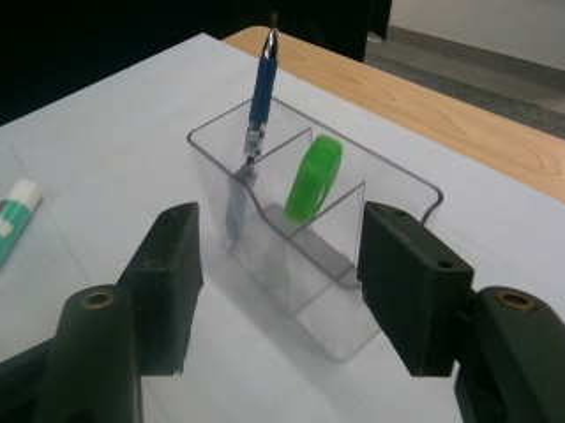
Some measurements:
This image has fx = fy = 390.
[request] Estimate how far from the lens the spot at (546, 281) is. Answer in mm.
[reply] Roughly 255 millimetres.
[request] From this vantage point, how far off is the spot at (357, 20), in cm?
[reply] About 126.5 centimetres.
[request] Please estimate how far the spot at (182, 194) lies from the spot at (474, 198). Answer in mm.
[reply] 234 millimetres
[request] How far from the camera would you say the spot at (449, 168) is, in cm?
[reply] Approximately 32.8 centimetres.
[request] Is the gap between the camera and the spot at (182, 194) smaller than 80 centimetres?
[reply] yes
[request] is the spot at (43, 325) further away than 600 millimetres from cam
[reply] no
